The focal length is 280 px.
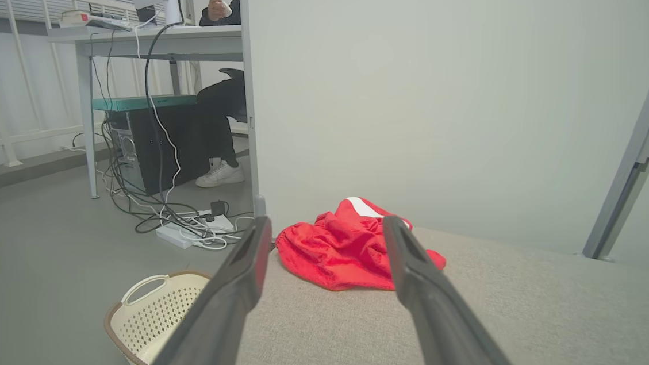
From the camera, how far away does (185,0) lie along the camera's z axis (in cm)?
107.3

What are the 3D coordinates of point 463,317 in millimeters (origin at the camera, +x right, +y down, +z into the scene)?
(32, 31, 61)

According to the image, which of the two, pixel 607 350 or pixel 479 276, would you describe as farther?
pixel 479 276

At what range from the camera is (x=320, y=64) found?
0.790 m

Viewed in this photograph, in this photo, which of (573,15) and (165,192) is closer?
(573,15)

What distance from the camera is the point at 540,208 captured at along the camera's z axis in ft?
2.265

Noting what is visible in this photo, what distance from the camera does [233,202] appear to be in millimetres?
1605

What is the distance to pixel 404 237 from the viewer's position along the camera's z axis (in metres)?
0.090

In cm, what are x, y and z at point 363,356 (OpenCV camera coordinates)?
(3.8, 17.2, 26.5)

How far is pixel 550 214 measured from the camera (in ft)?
2.248

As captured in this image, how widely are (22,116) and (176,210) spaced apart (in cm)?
119.5

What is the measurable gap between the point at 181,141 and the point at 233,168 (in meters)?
0.358

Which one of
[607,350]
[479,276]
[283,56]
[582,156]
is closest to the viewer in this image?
[607,350]

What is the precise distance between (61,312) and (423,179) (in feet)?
3.794

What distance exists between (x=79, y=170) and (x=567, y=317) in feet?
8.821

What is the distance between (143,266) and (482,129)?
1.207m

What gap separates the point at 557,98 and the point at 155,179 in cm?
177.4

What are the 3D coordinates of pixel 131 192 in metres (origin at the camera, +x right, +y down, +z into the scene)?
(-1.108, 0.060, 1.636)

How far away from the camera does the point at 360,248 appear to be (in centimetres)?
38.3

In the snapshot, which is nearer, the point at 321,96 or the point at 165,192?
the point at 321,96

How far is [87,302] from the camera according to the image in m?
0.865

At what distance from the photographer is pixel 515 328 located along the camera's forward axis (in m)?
0.285

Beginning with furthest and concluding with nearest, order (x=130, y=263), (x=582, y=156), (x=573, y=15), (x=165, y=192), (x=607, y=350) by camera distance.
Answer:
(x=165, y=192) > (x=130, y=263) > (x=582, y=156) > (x=573, y=15) > (x=607, y=350)
